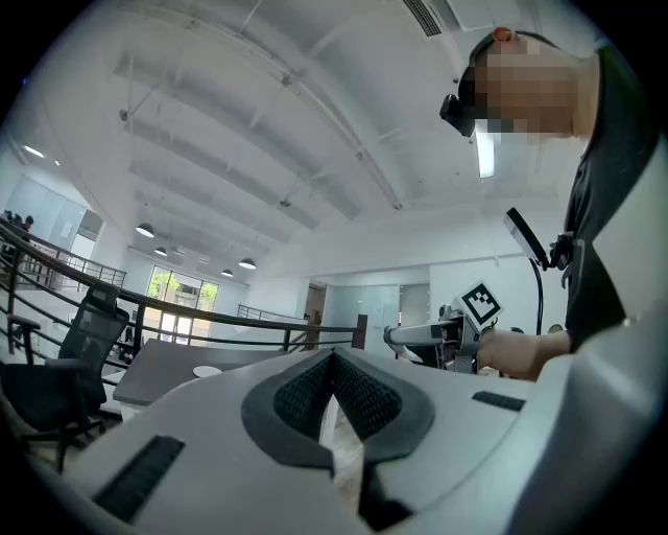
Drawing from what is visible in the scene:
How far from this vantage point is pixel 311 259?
4490 mm

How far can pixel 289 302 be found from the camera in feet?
16.774

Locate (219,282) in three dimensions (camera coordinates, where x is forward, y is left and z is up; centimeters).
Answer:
(668.4, 554.3, -62.2)

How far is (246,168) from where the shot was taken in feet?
9.432

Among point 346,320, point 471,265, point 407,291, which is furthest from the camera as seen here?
point 346,320

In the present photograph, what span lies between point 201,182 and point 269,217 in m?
2.201

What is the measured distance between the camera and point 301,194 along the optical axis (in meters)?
3.538

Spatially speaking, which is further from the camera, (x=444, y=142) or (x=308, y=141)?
(x=308, y=141)

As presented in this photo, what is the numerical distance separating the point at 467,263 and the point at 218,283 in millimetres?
9044

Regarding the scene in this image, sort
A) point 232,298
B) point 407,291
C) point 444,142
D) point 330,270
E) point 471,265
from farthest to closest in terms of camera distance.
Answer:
point 232,298
point 407,291
point 330,270
point 471,265
point 444,142

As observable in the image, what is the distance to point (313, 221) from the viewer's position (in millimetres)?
4605

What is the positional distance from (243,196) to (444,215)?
187.04 inches

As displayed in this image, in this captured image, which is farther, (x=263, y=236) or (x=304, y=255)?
(x=263, y=236)

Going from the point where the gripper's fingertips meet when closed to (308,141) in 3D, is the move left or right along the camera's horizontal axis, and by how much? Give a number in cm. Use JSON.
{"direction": "left", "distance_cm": 43.2}

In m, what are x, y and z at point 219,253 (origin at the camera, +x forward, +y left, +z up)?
(6.592, 5.474, 0.791)

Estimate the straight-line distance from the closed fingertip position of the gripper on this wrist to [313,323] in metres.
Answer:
4.104

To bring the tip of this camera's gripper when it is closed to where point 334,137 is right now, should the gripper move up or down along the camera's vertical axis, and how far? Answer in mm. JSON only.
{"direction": "up", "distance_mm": 2150}

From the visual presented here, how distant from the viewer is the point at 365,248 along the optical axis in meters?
3.442

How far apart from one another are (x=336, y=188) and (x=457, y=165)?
233.4 cm

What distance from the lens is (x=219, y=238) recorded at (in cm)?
560.6

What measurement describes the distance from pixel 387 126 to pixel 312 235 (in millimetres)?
3522

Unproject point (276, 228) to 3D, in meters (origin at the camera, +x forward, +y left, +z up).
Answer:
(5.173, 1.997, 1.436)

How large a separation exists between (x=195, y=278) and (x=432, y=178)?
9327 mm

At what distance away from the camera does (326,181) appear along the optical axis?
2998mm

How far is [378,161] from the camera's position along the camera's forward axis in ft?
7.023

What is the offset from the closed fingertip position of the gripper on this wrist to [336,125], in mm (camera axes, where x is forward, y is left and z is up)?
(1620, -29, 2040)

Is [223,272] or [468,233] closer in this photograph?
[468,233]
